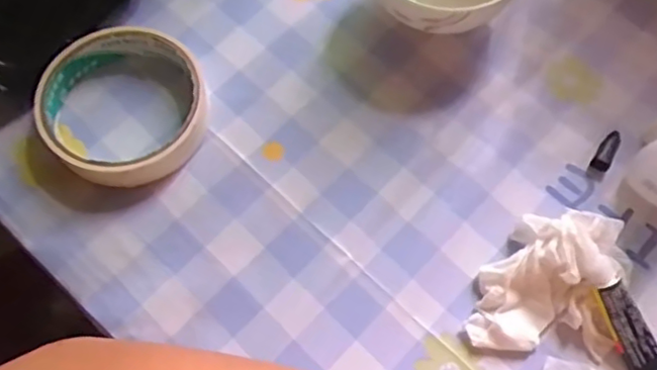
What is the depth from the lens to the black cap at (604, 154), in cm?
33.1
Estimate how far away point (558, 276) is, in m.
0.28
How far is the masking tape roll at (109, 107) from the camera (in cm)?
33.3
